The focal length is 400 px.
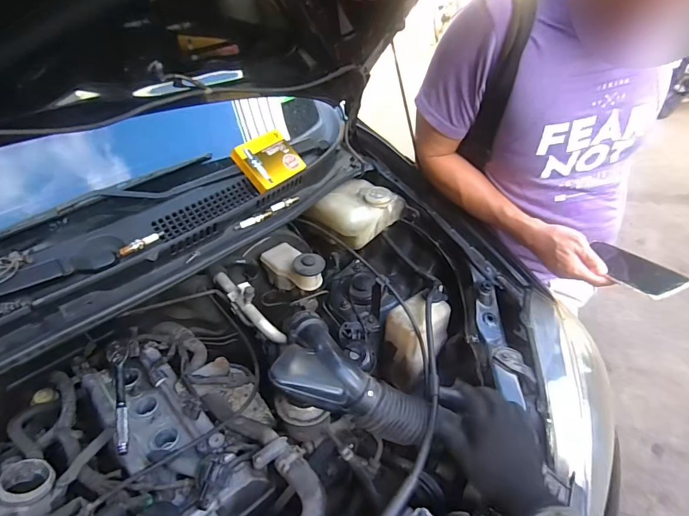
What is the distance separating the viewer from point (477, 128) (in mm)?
716

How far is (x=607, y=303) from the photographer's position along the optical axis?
1978mm

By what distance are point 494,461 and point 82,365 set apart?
2.319ft

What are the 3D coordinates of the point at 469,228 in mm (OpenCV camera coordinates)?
(255, -60, 814)

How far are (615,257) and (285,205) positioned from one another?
0.707 m

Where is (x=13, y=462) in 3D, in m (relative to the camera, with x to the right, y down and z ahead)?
(-0.477, 0.295, 0.573)

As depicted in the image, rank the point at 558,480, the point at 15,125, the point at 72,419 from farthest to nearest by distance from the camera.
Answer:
the point at 72,419 > the point at 558,480 > the point at 15,125

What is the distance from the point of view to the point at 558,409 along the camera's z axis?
631mm

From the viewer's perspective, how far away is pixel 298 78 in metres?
0.683

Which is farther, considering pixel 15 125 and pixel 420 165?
pixel 420 165

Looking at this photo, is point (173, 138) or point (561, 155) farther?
point (173, 138)

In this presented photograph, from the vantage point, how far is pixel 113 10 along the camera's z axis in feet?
1.393

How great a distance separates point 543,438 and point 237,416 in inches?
19.32

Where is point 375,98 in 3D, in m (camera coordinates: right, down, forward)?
(0.103, -0.524, 1.305)

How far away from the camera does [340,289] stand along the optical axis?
90.4cm

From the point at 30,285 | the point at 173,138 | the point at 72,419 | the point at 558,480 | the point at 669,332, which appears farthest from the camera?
the point at 173,138

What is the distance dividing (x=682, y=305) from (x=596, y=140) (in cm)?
191.6

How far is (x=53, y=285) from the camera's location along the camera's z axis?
53.6cm

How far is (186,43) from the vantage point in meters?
0.726

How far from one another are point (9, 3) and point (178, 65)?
1.302 feet

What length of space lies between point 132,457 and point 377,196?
2.053 feet

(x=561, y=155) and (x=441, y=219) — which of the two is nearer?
(x=561, y=155)

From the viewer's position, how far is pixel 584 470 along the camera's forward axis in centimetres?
60.1
